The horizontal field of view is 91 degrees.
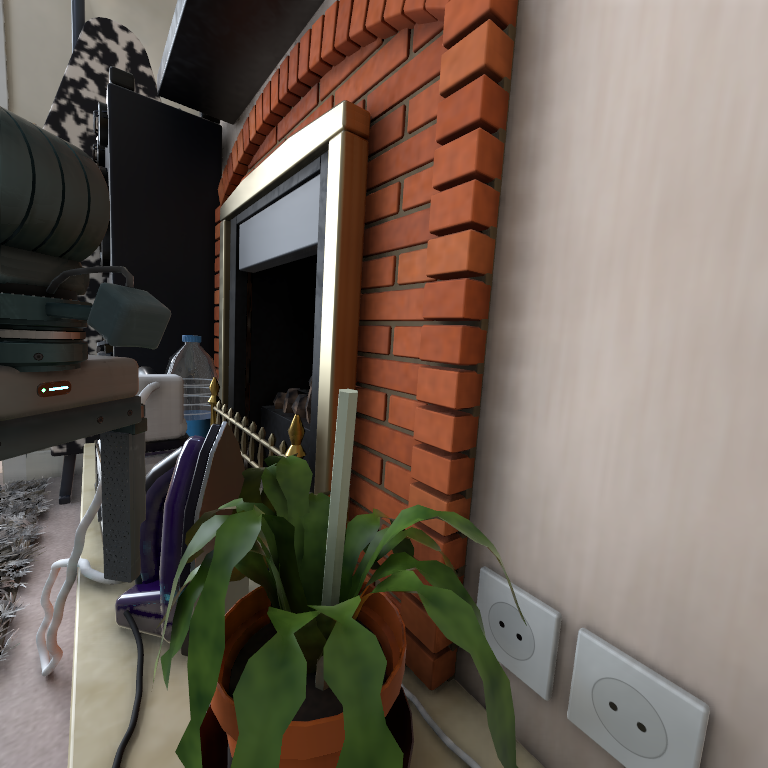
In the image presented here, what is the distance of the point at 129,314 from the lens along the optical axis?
0.560 feet

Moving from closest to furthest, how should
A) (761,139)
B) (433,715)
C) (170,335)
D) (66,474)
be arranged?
(761,139)
(433,715)
(170,335)
(66,474)

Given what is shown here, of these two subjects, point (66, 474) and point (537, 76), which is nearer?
point (537, 76)

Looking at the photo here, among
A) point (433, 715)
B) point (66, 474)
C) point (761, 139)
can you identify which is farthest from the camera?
point (66, 474)

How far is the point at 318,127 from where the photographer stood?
0.53m

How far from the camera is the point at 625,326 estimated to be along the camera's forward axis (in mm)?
284

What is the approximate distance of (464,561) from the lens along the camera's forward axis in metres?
0.41

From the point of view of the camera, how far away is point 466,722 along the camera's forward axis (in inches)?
14.89

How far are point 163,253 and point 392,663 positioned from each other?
107.8 cm

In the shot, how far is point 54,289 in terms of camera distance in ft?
0.64

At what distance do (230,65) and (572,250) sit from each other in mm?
874

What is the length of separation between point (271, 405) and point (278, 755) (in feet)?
2.92

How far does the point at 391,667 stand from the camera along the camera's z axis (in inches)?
11.97

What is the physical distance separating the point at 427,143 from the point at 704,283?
314mm

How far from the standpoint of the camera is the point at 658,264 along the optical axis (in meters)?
0.27

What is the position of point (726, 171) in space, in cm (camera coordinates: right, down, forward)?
(21.7, -13.5, 23.7)

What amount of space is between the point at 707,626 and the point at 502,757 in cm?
16.5

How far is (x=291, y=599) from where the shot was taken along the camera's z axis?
27.7 cm

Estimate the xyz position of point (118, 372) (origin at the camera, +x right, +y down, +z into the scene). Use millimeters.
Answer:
(-178, -8, 250)

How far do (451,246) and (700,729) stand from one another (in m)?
0.41

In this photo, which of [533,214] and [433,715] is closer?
[533,214]

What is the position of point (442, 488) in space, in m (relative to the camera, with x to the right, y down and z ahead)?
(0.060, 0.107, 0.382)

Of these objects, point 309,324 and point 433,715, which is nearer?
point 433,715
